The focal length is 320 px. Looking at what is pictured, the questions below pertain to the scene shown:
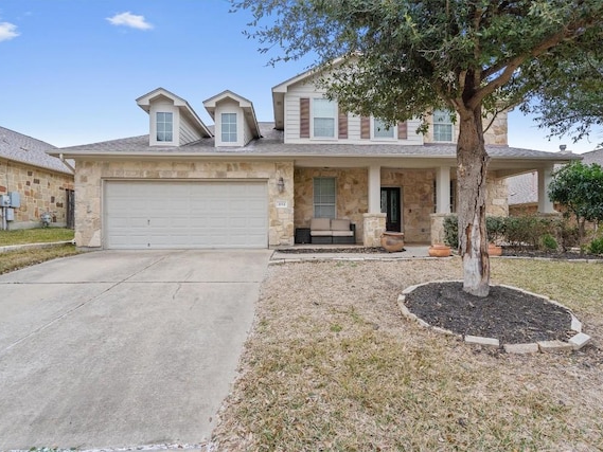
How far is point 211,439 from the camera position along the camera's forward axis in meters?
2.00

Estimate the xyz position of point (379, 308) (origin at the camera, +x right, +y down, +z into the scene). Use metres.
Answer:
(1.01, 1.06, 4.08)

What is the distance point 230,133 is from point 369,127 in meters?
4.57

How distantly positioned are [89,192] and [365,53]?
8675 millimetres

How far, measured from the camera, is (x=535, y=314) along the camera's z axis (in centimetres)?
358

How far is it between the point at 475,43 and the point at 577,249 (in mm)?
8433

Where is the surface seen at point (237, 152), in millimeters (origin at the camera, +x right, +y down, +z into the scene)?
(-1772, -2055, 9094)

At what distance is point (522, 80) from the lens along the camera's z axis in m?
4.49

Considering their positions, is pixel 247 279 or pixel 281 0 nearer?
pixel 281 0

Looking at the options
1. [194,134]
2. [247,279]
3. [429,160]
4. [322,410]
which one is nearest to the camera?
[322,410]

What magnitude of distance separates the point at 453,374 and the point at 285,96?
995 cm

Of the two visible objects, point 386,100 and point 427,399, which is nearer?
point 427,399

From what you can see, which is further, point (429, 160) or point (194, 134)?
point (194, 134)

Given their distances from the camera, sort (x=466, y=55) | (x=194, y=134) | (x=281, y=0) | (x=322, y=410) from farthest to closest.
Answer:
(x=194, y=134) → (x=281, y=0) → (x=466, y=55) → (x=322, y=410)

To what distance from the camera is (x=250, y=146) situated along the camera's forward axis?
1010cm

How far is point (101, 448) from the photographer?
1.98 m

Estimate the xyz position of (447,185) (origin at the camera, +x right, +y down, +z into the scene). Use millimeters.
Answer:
(4609, -1263, 9917)

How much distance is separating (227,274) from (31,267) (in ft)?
13.7

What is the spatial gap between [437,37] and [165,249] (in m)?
8.56

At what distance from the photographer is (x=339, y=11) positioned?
3563mm

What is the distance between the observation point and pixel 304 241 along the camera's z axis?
11.0 m

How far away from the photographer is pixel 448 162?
32.0 ft

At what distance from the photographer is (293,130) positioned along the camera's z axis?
10.7 metres
